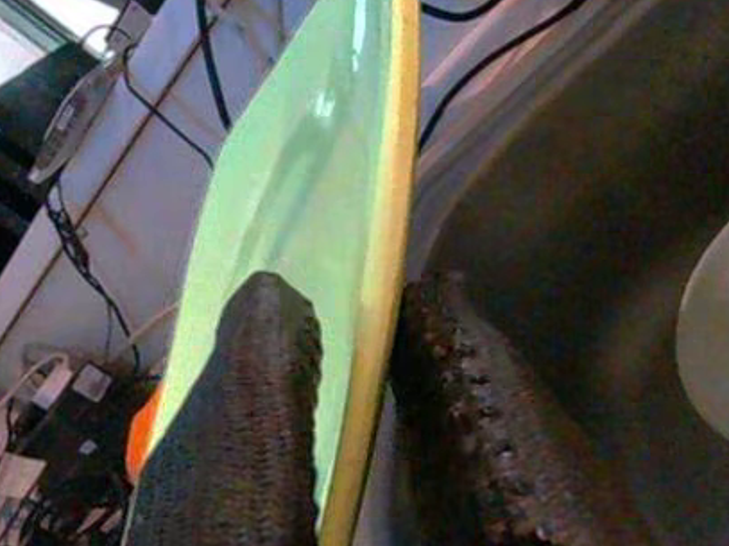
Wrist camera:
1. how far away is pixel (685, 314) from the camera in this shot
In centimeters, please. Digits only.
41.0
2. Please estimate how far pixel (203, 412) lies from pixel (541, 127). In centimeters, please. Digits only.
43.3
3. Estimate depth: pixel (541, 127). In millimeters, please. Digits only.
469
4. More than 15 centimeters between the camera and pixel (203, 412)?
nope
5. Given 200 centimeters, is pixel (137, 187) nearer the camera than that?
yep
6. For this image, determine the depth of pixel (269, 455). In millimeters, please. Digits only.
64
